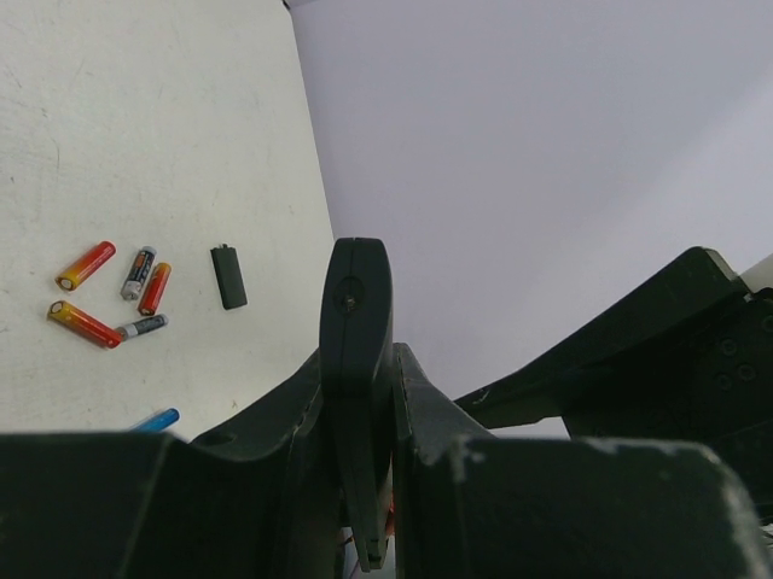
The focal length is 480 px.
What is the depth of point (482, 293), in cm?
81.4
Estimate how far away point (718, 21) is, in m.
0.731
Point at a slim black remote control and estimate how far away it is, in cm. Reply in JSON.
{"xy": [356, 314], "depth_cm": 8.9}
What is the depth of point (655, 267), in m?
0.757
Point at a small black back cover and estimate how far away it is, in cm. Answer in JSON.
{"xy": [227, 276], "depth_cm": 43.3}
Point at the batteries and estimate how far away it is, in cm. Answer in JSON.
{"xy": [85, 265], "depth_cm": 26.9}
